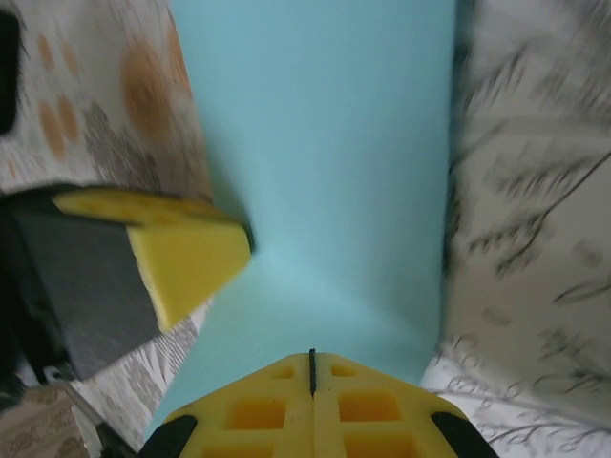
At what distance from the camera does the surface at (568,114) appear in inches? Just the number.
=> 2.5
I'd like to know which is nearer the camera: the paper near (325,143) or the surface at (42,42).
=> paper near (325,143)
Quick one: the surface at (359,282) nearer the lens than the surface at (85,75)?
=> Yes.
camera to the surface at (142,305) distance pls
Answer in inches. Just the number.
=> 4.5
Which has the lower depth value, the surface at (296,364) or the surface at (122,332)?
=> surface at (296,364)
